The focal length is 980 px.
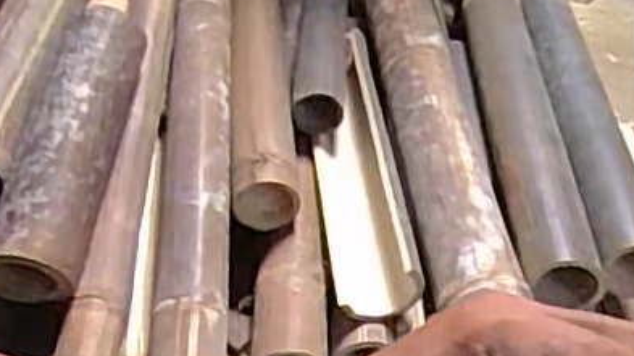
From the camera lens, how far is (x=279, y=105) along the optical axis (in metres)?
1.05

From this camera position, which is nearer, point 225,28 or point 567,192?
point 567,192

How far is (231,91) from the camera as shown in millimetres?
1052

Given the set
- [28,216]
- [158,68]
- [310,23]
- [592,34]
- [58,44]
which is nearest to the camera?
[28,216]

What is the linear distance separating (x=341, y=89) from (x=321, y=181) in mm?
119

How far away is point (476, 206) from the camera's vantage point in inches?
36.32

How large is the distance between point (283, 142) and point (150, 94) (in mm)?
147

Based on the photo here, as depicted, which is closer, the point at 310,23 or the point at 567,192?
the point at 567,192

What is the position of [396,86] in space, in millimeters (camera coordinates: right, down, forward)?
(90, -105, 1110)

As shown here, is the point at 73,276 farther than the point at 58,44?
No

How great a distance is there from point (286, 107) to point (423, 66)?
16.0cm

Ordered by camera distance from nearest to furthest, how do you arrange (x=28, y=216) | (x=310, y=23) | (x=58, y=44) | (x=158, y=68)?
(x=28, y=216) → (x=58, y=44) → (x=158, y=68) → (x=310, y=23)

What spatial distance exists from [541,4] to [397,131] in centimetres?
32.8

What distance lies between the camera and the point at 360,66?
1173 mm

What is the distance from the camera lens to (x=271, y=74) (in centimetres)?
109.9

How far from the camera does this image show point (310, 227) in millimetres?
985

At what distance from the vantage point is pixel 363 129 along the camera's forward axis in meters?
1.08

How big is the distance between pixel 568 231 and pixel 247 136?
0.33 meters

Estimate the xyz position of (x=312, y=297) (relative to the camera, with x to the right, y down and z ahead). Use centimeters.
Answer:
(-0.4, 11.5, 95.2)

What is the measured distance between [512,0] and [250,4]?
0.34 meters

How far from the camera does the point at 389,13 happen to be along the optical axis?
3.903 feet

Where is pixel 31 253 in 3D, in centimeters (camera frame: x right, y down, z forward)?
(-22.9, 6.1, 80.9)

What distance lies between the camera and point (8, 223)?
82.7cm
